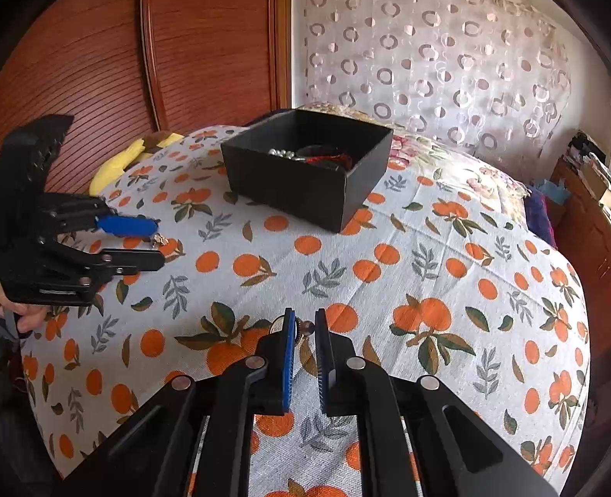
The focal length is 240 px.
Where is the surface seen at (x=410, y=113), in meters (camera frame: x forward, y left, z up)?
(1.608, -0.864, 1.123)

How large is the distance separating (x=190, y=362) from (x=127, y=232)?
13.5 centimetres

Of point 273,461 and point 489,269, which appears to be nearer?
point 273,461

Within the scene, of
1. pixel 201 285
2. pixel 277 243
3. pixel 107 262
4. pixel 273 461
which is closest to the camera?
pixel 273 461

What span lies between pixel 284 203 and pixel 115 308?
172 millimetres

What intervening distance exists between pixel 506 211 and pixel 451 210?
80.2cm

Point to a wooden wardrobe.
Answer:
(112, 73)

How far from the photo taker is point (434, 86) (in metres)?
1.335

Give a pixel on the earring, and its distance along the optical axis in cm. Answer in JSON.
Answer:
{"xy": [160, 239], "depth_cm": 19.1}

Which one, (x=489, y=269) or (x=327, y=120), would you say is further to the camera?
(x=327, y=120)

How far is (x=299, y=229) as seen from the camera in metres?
0.198

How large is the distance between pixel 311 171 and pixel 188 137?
1.128 feet

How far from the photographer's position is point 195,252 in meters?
0.183

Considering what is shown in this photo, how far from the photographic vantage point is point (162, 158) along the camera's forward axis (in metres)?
0.321

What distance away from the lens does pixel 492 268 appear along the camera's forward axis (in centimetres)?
16.7

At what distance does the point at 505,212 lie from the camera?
680 mm

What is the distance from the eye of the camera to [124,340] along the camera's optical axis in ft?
0.417

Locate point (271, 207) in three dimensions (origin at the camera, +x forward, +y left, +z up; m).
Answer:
(0.219, 0.032, 0.038)

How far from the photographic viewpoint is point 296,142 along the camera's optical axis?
285mm
